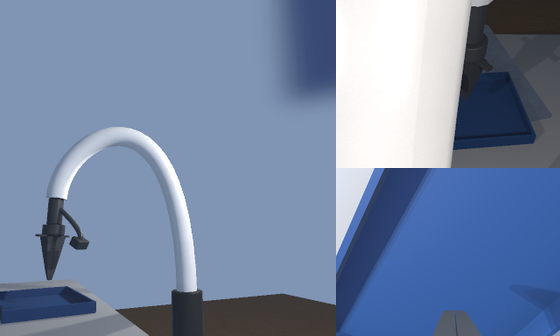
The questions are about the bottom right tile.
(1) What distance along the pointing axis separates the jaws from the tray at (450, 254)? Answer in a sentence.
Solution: Moving straight along its axis, the tool tip reaches the level of the tray at (450, 254) after 0.059 metres.
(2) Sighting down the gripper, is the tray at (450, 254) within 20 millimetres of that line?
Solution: Yes.
